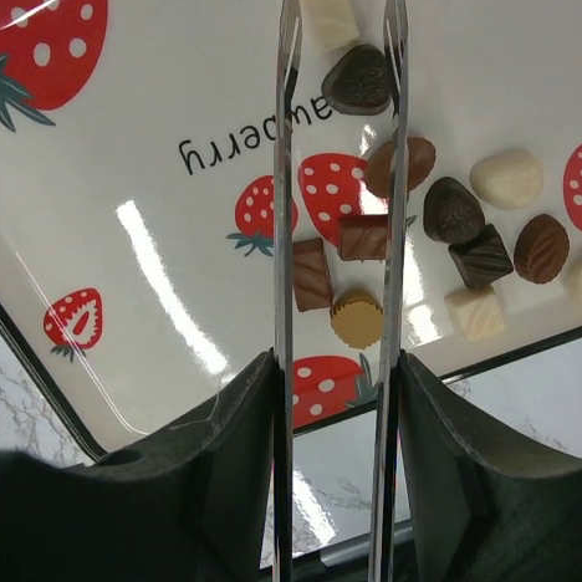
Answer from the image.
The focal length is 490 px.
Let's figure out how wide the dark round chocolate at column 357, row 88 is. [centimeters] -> 3.1 centimeters wide.
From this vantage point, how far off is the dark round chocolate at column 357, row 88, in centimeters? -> 21.9 centimeters, roughly.
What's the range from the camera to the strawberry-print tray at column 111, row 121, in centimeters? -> That's 23.1 centimeters.
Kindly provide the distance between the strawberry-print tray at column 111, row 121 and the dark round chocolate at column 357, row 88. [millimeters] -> That's roughly 119 millimeters.
